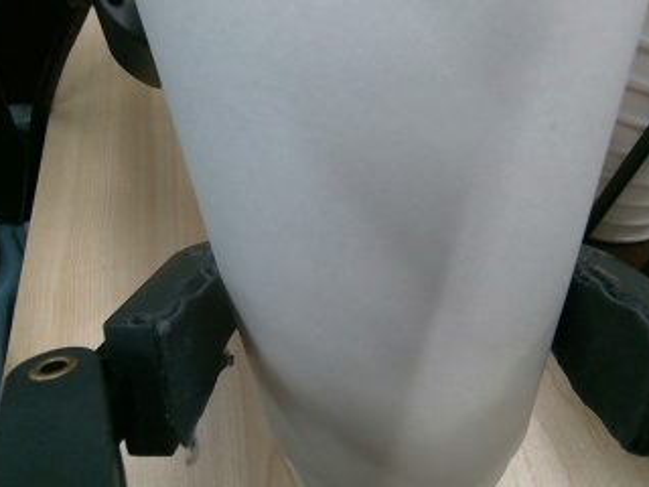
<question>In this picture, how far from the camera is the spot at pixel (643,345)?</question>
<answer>around 63mm</answer>
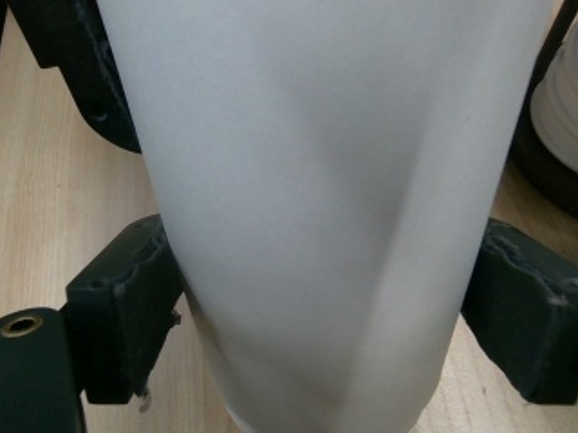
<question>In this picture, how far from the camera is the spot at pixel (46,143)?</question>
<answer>around 217mm</answer>
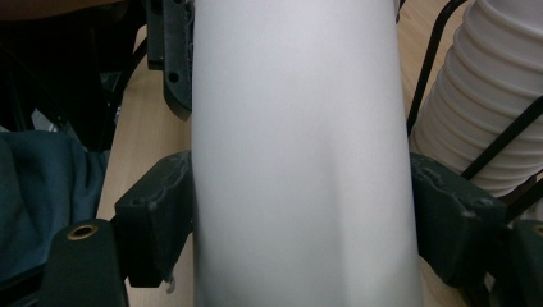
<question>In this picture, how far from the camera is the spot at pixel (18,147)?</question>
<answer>around 277mm</answer>
